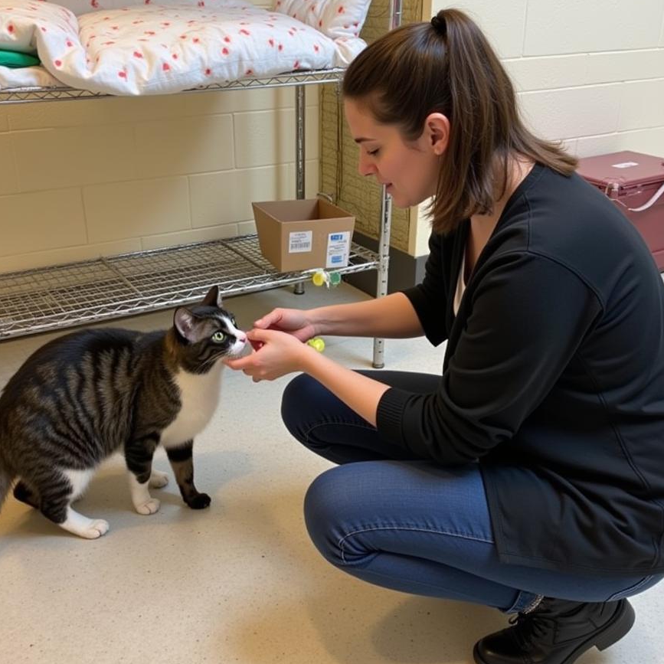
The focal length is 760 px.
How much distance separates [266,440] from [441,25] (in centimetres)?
113

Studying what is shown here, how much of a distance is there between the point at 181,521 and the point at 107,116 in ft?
4.42

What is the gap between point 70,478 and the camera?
1.50 metres

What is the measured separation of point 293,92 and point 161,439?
1.51 m

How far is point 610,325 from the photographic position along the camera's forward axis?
102 cm

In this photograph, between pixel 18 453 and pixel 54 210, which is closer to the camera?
pixel 18 453

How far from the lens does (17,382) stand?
4.95ft

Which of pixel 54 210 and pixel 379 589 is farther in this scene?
pixel 54 210

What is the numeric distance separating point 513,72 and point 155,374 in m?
1.74

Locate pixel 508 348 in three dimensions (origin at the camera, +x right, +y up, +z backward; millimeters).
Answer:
(231, -22, -1004)

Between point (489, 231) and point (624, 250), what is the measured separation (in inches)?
8.1

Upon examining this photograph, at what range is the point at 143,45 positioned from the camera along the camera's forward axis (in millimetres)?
1695

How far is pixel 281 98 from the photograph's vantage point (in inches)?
103

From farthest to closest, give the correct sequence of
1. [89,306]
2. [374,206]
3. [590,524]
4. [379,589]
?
[374,206], [89,306], [379,589], [590,524]

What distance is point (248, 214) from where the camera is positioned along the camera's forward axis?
2.71 metres

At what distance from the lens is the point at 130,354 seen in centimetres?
155

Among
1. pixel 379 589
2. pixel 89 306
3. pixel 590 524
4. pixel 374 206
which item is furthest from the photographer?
pixel 374 206

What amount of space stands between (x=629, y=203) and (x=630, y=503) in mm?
1841

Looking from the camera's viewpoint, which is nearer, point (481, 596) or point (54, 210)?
point (481, 596)

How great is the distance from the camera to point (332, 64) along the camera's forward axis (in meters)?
1.96

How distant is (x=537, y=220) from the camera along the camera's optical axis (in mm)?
1008

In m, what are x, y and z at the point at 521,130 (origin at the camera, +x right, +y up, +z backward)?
(0.27, 0.29, -1.10)

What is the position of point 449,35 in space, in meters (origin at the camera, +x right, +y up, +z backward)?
(0.16, 0.40, -1.03)
